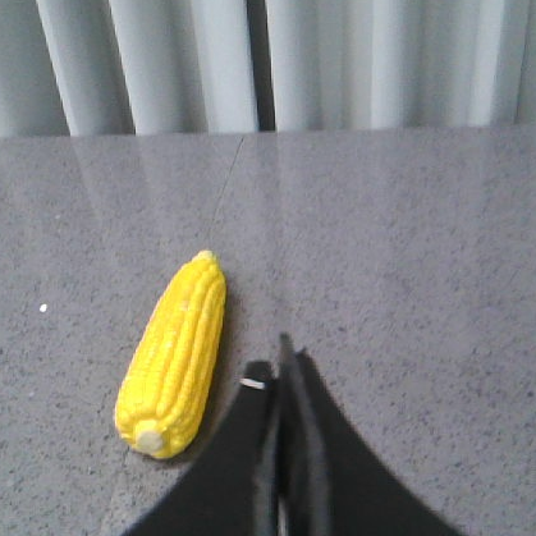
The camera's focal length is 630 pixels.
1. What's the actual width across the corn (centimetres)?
Roughly 5 centimetres.
